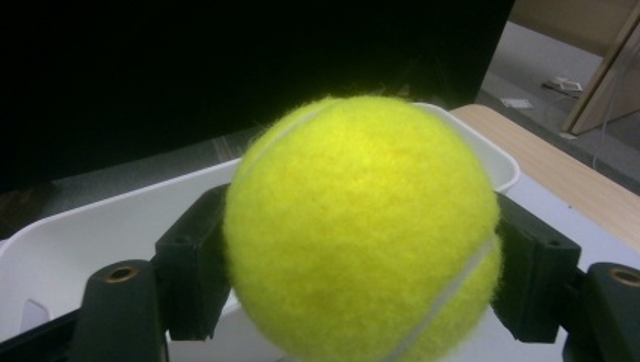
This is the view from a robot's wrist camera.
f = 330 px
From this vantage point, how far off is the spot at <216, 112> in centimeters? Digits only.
114.3
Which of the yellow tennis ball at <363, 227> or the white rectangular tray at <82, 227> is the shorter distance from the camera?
yellow tennis ball
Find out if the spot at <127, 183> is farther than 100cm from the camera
yes
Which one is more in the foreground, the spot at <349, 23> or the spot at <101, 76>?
spot at <101, 76>
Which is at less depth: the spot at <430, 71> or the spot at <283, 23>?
spot at <283, 23>
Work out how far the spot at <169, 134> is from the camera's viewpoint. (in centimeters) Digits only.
113.9
